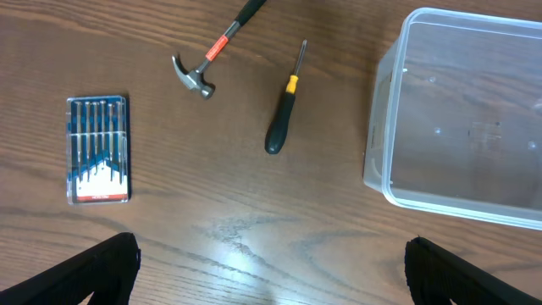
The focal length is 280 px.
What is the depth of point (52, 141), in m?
0.345
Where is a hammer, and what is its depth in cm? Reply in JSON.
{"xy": [190, 77], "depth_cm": 34.3}
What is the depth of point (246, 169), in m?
0.342
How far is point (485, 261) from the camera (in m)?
0.333
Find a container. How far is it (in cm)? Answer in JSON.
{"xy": [454, 152], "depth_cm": 34.0}
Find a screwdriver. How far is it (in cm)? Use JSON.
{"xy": [275, 139], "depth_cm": 33.2}
